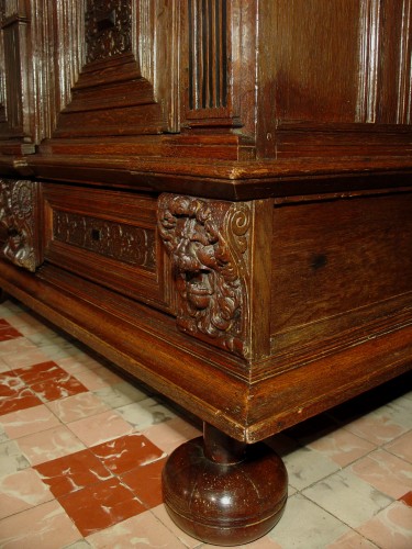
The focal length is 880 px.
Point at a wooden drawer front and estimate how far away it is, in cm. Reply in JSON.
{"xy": [107, 239], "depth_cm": 149.5}
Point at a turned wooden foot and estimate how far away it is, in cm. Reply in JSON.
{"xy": [224, 489], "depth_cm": 119.5}
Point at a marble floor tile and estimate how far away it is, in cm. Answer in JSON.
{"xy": [348, 497], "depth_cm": 130.7}
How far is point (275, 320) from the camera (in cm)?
119.9
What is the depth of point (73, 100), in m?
1.578
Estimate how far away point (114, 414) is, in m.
1.569
